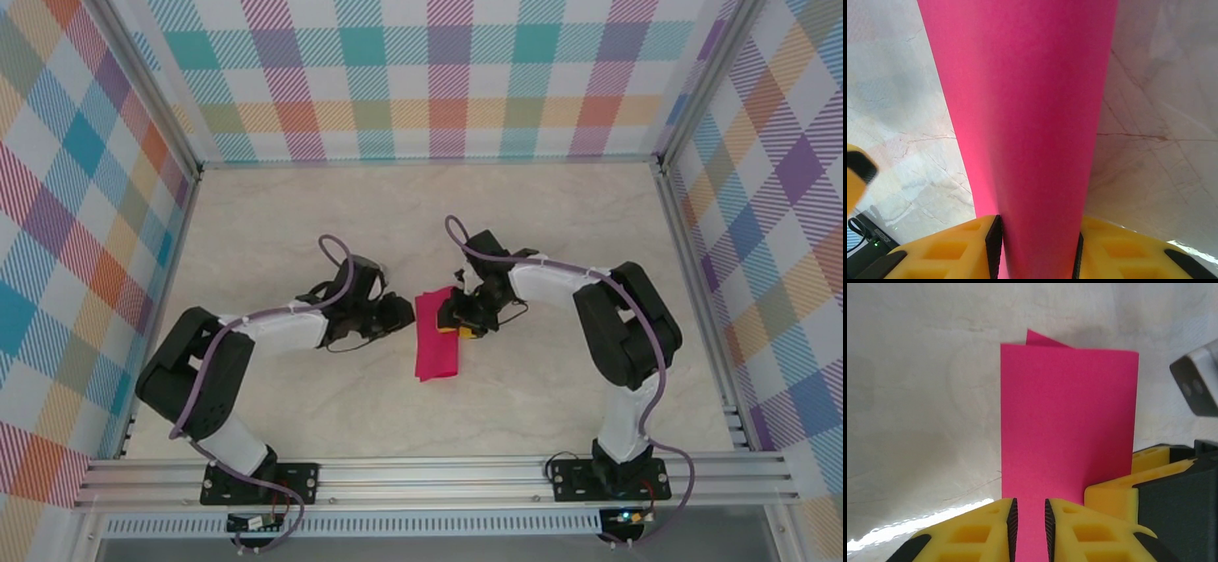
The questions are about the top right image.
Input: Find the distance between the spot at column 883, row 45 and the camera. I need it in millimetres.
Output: 125 millimetres, roughly.
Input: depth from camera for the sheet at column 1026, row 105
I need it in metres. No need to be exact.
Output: The sheet at column 1026, row 105 sits about 0.07 metres away.
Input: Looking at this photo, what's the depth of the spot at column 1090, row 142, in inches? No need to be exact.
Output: Somewhere near 3 inches.
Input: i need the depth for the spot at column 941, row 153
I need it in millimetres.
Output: About 144 millimetres.
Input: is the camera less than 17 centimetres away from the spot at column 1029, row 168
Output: Yes
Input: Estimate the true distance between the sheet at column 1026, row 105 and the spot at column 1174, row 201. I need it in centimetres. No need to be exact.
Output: Roughly 6 centimetres.
